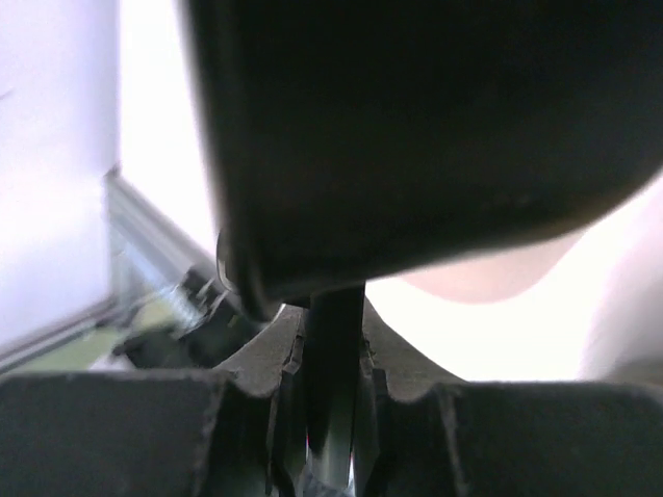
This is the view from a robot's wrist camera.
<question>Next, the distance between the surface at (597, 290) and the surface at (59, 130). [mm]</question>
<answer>Approximately 599 mm</answer>
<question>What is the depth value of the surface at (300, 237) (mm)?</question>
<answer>Approximately 62 mm</answer>
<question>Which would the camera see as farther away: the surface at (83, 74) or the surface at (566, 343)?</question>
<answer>The surface at (83, 74)</answer>
